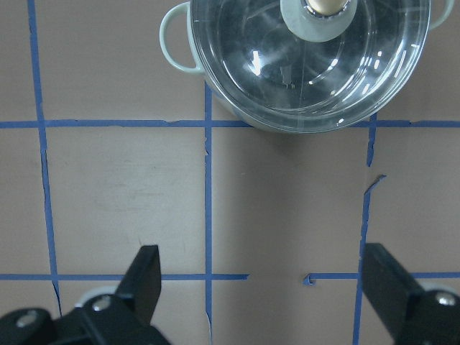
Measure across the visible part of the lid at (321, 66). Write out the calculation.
True size ≈ 21.5 cm
Edge pixels: (203, 66), (414, 66)
Size in the image = 414 - 203 = 211 px
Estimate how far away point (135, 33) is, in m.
0.463
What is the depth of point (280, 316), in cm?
53.7
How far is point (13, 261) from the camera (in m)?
0.514
